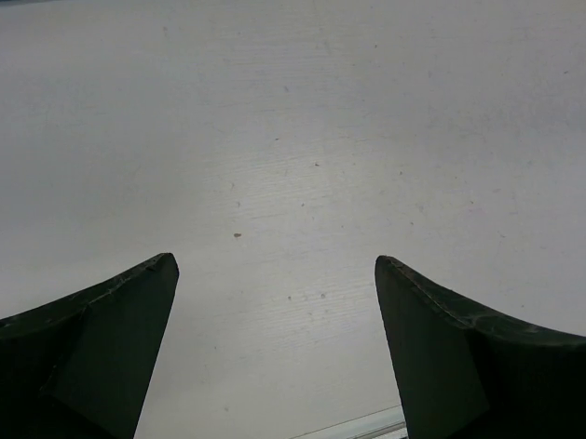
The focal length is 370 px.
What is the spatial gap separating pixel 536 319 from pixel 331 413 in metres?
0.271

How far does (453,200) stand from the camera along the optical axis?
0.410 m

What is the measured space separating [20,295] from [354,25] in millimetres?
409

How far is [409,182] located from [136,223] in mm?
279

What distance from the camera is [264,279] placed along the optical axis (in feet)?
1.162

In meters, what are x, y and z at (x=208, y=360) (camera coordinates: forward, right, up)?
(0.338, -0.079, -0.132)

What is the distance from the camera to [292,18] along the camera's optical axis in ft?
1.210

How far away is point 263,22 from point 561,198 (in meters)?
0.406

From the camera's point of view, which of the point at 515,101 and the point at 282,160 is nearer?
the point at 282,160

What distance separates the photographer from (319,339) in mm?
366

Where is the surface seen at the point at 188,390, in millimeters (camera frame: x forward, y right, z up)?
(333, -96, -158)

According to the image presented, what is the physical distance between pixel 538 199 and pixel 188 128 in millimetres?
410

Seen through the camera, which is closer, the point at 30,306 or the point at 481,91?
the point at 30,306

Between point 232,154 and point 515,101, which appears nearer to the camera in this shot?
point 232,154

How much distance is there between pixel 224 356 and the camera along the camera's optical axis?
1.123ft

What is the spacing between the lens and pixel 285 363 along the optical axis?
1.171 ft

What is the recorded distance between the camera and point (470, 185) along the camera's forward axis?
41.6 centimetres

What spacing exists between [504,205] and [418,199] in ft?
0.373

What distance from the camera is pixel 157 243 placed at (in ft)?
1.085

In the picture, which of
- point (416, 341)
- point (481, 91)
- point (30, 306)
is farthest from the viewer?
point (481, 91)

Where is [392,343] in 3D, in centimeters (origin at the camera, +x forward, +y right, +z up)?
(12.6, 3.5, -4.3)

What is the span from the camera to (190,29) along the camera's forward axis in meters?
0.344

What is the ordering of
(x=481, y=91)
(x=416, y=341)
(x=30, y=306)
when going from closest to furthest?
1. (x=416, y=341)
2. (x=30, y=306)
3. (x=481, y=91)
